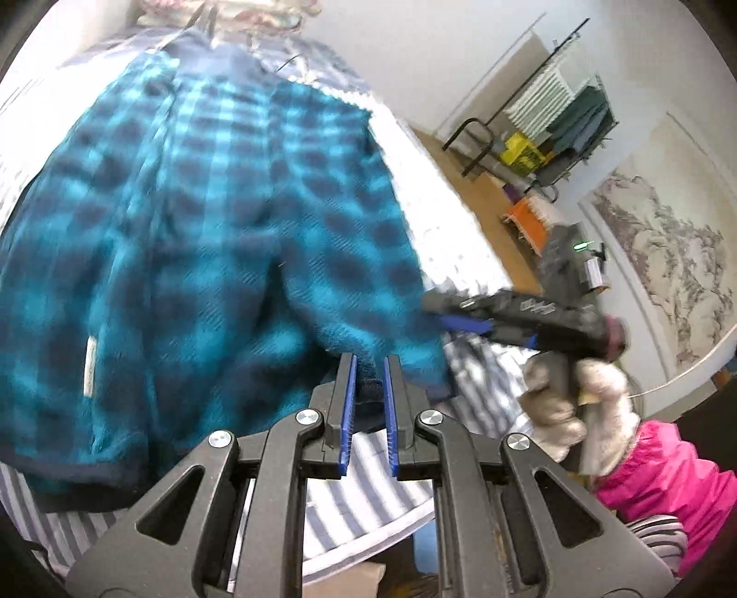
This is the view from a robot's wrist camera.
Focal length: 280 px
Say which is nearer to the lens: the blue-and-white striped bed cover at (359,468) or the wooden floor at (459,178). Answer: The blue-and-white striped bed cover
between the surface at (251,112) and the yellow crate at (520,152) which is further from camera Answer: The yellow crate at (520,152)
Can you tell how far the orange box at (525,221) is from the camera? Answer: 1557 mm
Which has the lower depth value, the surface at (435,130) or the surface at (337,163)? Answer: The surface at (337,163)
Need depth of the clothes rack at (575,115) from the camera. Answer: 1460 mm
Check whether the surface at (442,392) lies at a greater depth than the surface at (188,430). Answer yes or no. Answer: Yes
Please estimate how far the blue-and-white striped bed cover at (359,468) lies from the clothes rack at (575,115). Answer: 2623 mm
